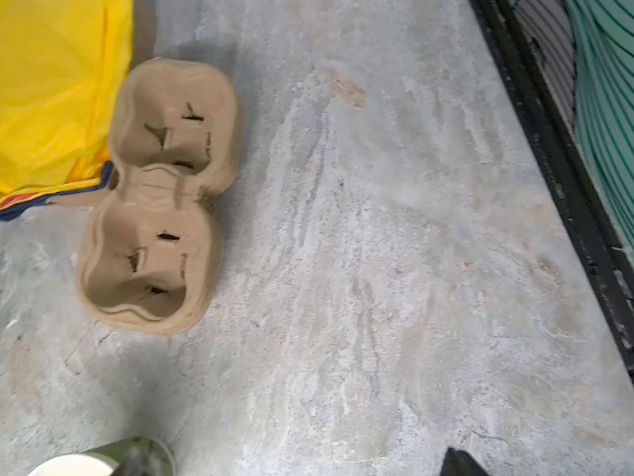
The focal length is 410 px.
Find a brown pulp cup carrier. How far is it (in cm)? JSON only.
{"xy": [151, 255], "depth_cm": 36.6}
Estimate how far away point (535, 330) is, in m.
0.37
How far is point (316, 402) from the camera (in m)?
0.37
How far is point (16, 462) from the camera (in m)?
0.37
